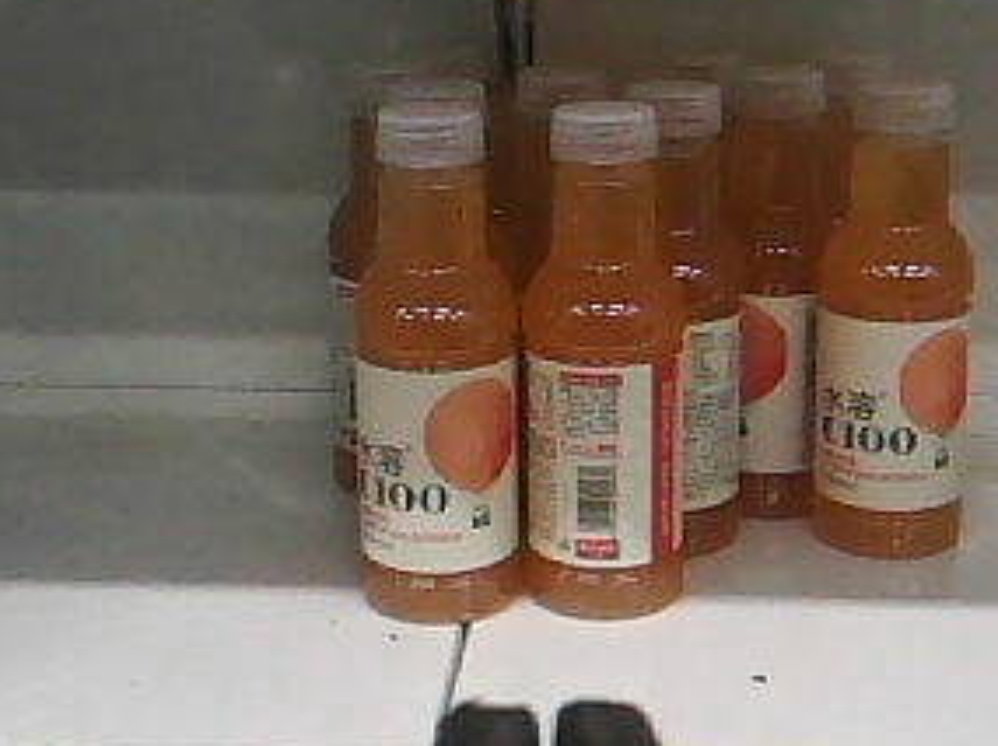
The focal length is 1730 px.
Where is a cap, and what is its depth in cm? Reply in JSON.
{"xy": [593, 134], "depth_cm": 63.0}
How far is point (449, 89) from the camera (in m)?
0.67
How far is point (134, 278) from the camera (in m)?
0.89
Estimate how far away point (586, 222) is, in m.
0.64
